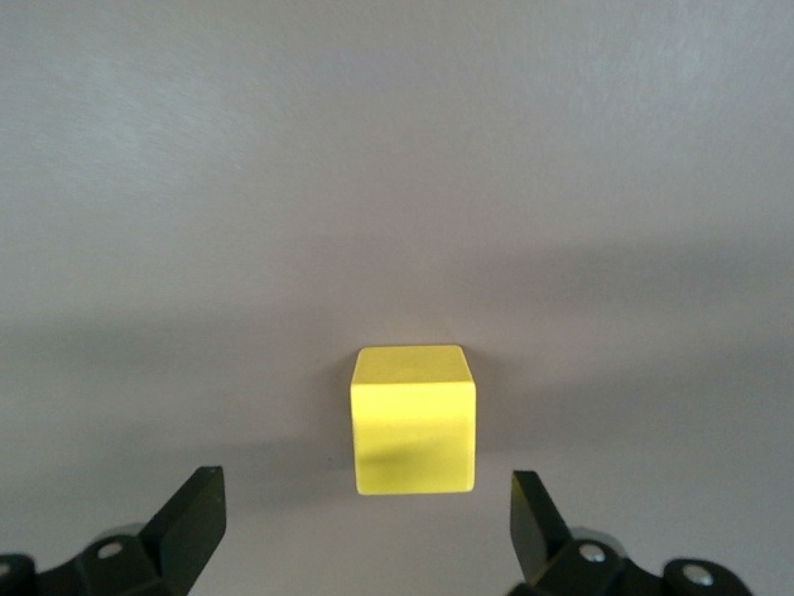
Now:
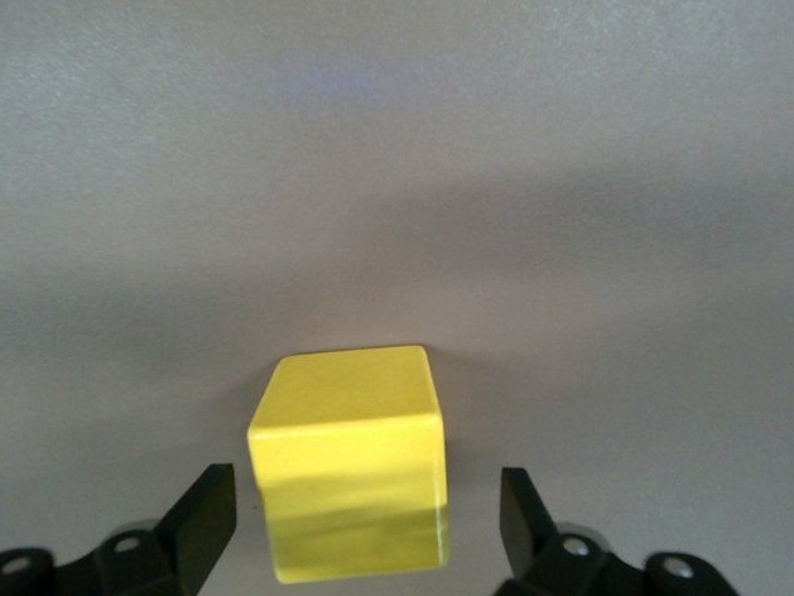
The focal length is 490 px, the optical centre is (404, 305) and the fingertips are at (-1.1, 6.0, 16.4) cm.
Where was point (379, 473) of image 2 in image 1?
[432, 419]
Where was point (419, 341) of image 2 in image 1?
[458, 343]
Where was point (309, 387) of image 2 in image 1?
[385, 365]
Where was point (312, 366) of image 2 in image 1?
[385, 354]
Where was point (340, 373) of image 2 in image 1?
[404, 359]
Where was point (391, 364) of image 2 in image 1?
[439, 355]
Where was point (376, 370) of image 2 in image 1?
[429, 358]
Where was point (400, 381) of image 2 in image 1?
[447, 364]
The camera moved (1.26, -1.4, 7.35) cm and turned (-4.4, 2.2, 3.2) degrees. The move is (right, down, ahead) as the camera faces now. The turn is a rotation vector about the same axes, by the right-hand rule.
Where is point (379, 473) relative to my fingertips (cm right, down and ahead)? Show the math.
Match in image 1: (432, 419)
Lens distortion: small
Corrected for the turn = (432, 419) rotated by (4.4, -2.2, -3.2) degrees = (418, 379)
Parallax in y = 379 − 473 = -94 px
Pixels from centre = 379 − 305 = 74 px
Depth = (focal length × move down − pixels from centre × move ahead) / parallax = (490 × (-1.4) − 74 × 7.35) / (-94) = (-686 − 543.9) / (-94) = -1229.9 / (-94) = 13.1 cm
Right of the camera = (x − centre x) × depth / focal length = (379 − 404) × 13.1 / 490 = -0.7 cm
Down from the camera = (y − centre y) × depth / focal length = (473 − 305) × 13.1 / 490 = 4.5 cm
From the fingertips = (right, down, depth) − fingertips = (-0.7, 4.5, 13.1) − (-1.1, 6.0, 16.4) = (0.4, -1.5, -3.3) cm
Would the fingertips close on that exact spot? no
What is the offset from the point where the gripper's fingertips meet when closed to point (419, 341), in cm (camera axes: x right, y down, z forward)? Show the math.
Match in image 1: (458, 343)
Lens distortion: small
Corrected for the turn = (458, 343) rotated by (4.4, -2.2, -3.2) degrees = (440, 303)
Parallax in y = 303 − 341 = -38 px
Pixels from centre = 303 − 305 = -2 px
Depth = (focal length × move down − pixels from centre × move ahead) / parallax = (490 × (-1.4) − (-2) × 7.35) / (-38) = (-686 − (-14.7)) / (-38) = -671.3 / (-38) = 17.7 cm
Right of the camera = (x − centre x) × depth / focal length = (419 − 404) × 17.7 / 490 = 0.5 cm
Down from the camera = (y − centre y) × depth / focal length = (341 − 305) × 17.7 / 490 = 1.3 cm
From the fingertips = (right, down, depth) − fingertips = (0.5, 1.3, 17.7) − (-1.1, 6.0, 16.4) = (1.6, -4.7, 1.3) cm
Would the fingertips close on that exact spot? no
